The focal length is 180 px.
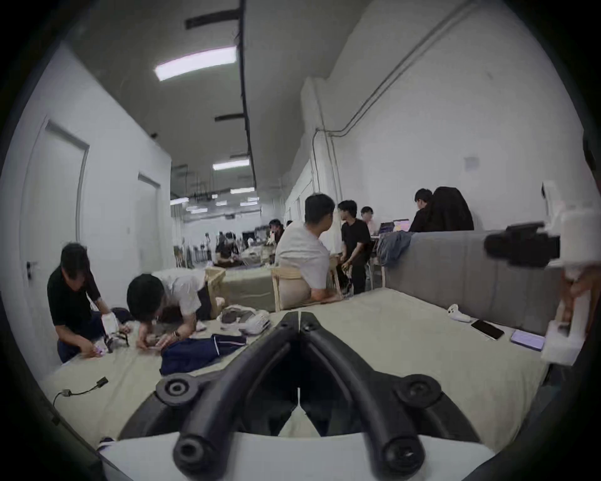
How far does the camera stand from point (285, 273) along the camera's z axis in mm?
1248

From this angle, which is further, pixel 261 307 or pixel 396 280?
pixel 261 307

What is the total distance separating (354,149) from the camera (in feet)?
11.612

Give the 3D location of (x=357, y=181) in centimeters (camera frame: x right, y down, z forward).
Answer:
(124.3, -132.2, 365.1)

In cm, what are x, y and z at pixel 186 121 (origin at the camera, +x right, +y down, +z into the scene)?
(-369.6, -390.1, 412.7)

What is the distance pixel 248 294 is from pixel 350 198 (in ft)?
9.964

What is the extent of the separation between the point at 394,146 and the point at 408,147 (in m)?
0.331

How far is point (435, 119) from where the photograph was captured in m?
1.456

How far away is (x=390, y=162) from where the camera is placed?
2539 millimetres

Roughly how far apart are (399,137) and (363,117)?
1.179 meters

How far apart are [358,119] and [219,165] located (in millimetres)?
4605

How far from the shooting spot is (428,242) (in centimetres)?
76.3

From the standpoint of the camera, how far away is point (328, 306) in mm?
1036

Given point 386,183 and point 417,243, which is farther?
point 386,183

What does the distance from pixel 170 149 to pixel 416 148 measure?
7801 millimetres

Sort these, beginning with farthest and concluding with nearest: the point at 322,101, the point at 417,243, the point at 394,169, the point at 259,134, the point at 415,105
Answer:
the point at 259,134 > the point at 322,101 > the point at 394,169 > the point at 415,105 > the point at 417,243

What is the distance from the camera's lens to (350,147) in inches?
143.66

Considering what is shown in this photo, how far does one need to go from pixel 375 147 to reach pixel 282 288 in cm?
300.4

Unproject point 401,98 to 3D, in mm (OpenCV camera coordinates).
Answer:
(1529, -2171, 1847)

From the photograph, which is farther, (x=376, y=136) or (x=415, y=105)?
(x=376, y=136)

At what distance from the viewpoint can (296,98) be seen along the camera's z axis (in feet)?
14.670

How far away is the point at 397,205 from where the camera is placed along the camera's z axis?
2594 mm

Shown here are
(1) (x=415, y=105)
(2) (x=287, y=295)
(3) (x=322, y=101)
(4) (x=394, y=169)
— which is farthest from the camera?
(3) (x=322, y=101)
